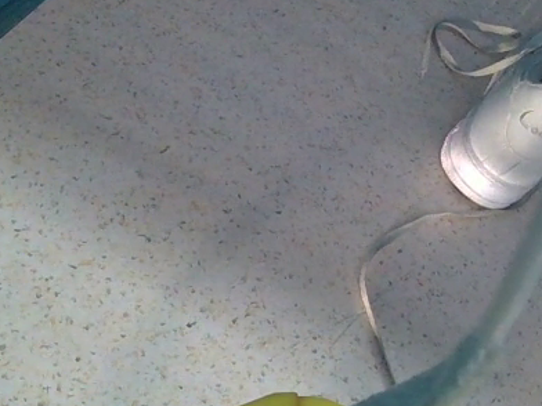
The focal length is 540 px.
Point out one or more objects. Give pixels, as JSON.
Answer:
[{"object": "loose lace", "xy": [368, 298]}]

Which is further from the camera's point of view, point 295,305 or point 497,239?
point 497,239

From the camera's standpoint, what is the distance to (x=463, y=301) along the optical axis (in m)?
0.377

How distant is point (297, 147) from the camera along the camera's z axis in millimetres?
397

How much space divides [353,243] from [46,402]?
0.213 meters

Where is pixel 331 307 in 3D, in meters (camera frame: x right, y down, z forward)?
(0.039, 0.068, 0.346)

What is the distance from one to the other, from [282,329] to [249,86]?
185 mm

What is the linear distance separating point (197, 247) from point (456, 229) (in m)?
0.199

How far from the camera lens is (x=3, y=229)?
1.019ft

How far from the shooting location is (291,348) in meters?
0.326

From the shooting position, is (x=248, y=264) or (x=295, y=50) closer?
(x=248, y=264)

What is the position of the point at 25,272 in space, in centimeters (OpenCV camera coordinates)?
(-13.7, 3.9, 30.3)

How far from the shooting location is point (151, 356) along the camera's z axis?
0.301 m

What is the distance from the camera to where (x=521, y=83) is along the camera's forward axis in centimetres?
36.3

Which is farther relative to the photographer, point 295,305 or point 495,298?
point 495,298

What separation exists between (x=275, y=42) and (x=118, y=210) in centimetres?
19.5

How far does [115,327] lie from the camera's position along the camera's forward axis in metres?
0.303

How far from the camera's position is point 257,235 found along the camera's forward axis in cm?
35.5
